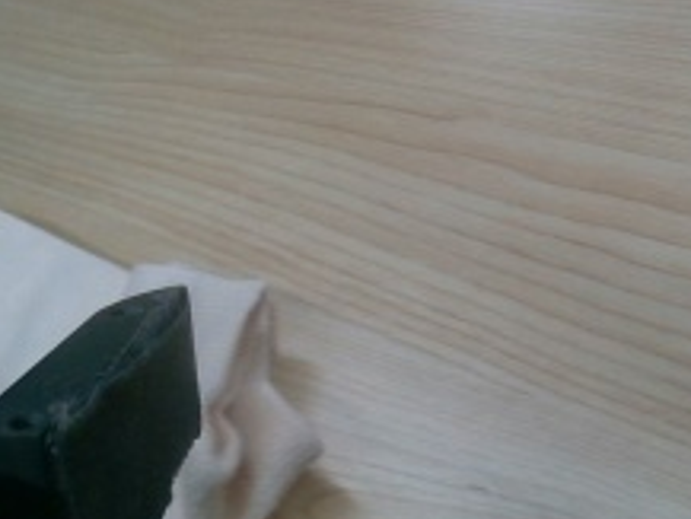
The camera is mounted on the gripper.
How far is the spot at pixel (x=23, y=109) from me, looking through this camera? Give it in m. 0.298 metres
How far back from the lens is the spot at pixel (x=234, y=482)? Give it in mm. 149 millimetres
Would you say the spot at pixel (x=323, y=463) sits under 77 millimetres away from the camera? no
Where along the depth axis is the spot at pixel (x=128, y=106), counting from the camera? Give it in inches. 11.0 inches
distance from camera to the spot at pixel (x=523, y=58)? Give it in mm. 239 millimetres
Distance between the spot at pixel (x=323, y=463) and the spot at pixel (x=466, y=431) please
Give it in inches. 1.3 inches
